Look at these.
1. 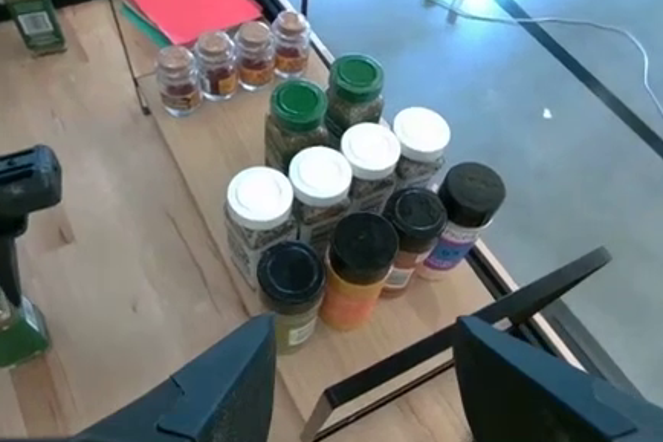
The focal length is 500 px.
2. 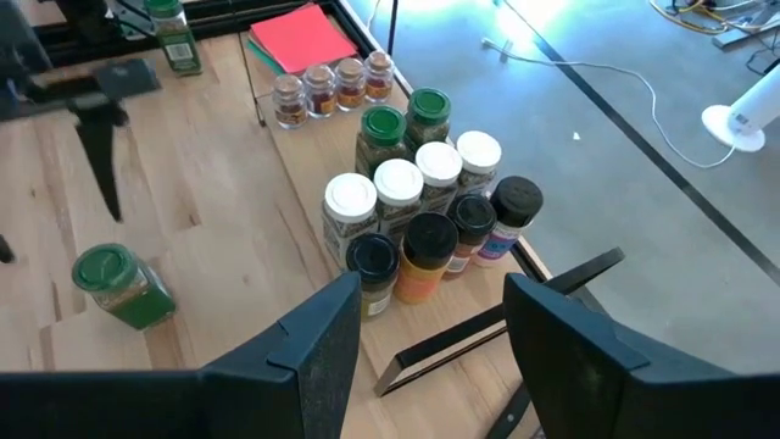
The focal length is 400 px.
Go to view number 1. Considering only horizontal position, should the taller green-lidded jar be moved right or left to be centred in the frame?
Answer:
Right
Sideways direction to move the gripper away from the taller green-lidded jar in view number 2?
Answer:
Right
